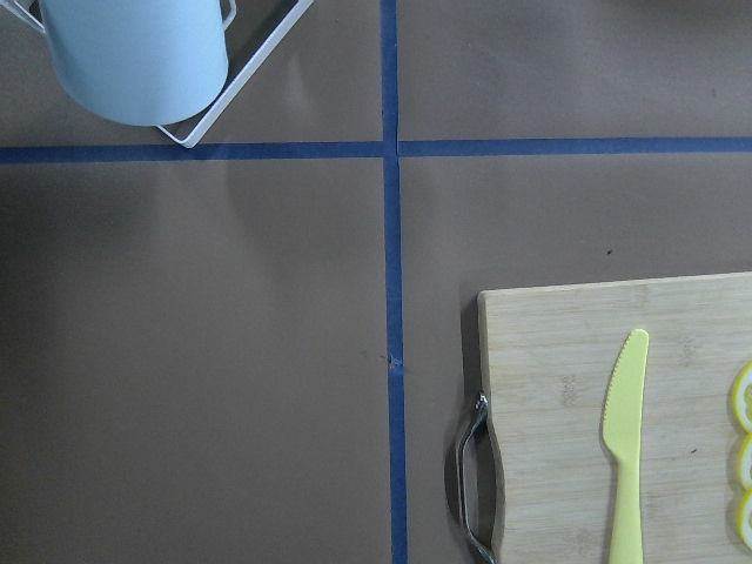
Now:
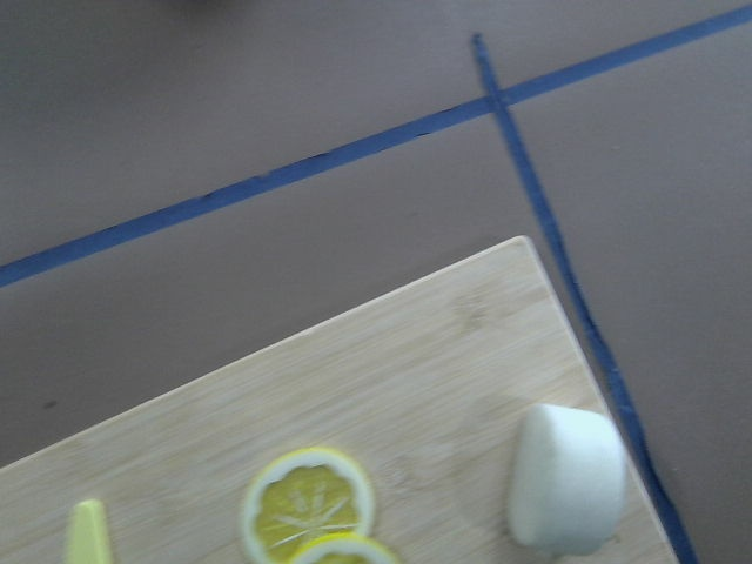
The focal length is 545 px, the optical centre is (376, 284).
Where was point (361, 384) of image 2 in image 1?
out of view
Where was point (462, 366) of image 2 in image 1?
out of view
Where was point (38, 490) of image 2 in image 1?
[610, 309]
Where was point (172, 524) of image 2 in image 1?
[688, 367]
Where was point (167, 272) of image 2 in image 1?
[720, 186]
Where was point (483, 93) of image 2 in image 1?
out of view
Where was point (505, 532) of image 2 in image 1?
out of view
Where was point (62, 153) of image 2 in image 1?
[677, 66]
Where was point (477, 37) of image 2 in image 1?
out of view
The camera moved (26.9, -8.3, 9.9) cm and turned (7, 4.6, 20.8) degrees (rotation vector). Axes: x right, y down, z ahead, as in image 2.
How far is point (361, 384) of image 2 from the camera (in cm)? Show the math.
In image 1: out of view, so can't triangulate
Depth by eye ≈ 26.2 cm
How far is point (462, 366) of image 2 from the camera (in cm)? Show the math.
In image 1: out of view, so can't triangulate
Depth by eye ≈ 26.8 cm
